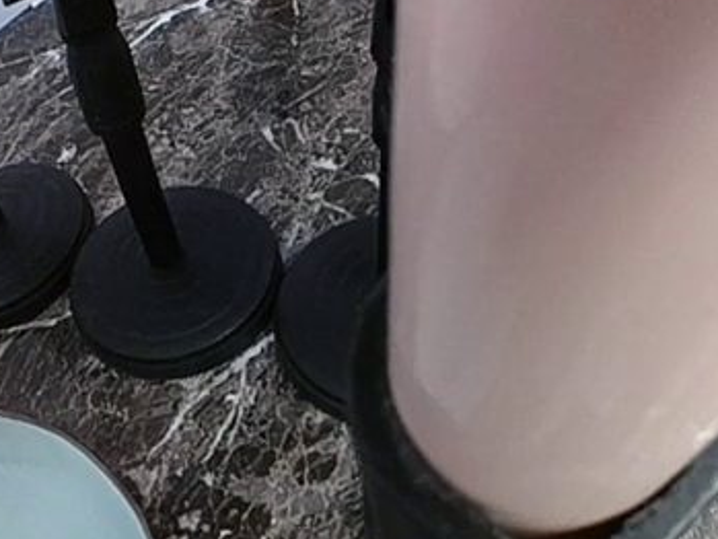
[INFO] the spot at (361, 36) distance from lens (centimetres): 47.3
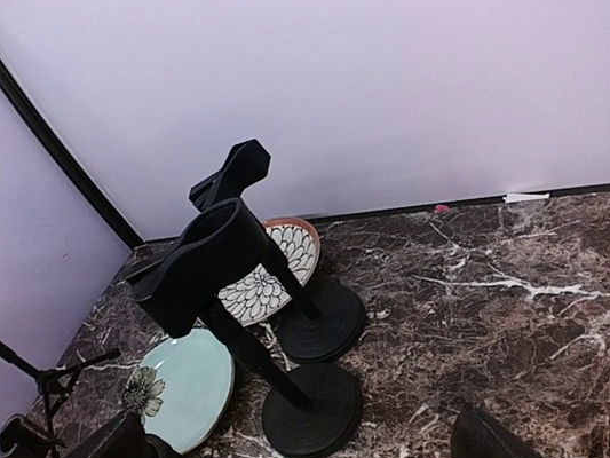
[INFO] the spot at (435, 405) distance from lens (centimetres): 32.3
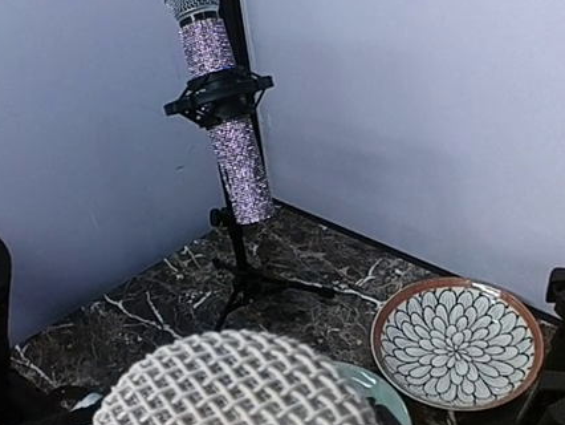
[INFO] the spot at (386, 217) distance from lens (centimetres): 70.3
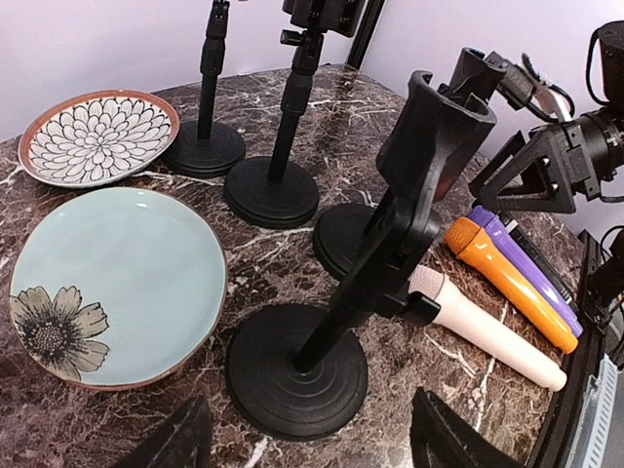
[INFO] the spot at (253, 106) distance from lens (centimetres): 50.7
